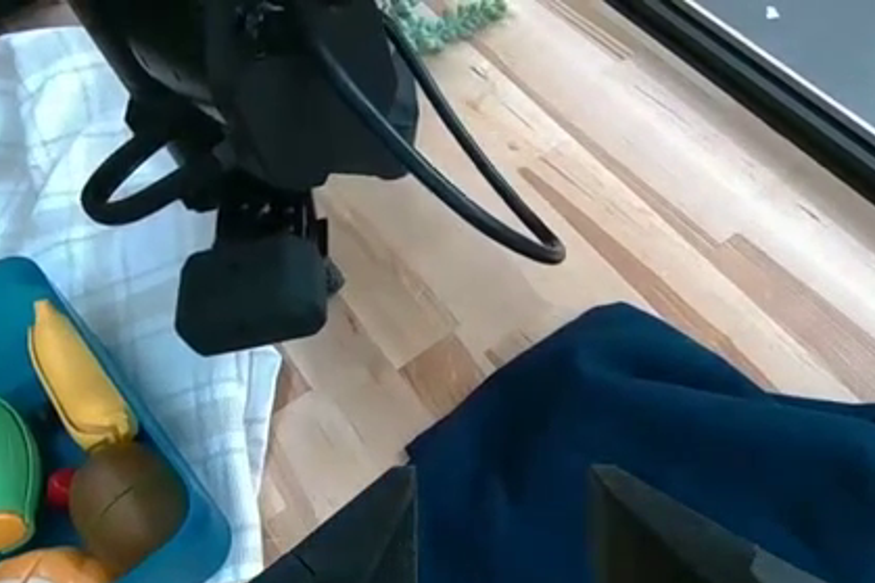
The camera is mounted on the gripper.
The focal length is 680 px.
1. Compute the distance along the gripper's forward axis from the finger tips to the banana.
7.8 in.
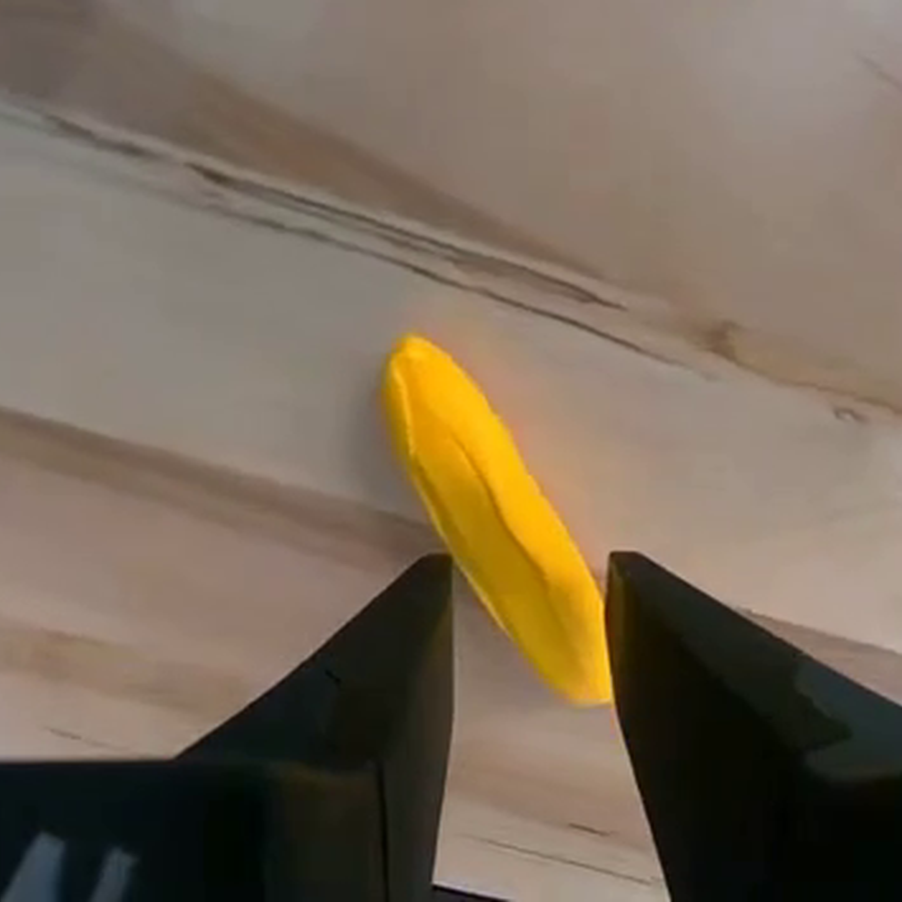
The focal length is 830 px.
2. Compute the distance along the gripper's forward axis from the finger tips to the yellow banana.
0.3 in.
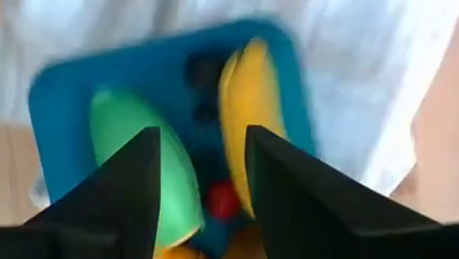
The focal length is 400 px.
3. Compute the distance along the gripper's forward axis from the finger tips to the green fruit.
3.9 in.
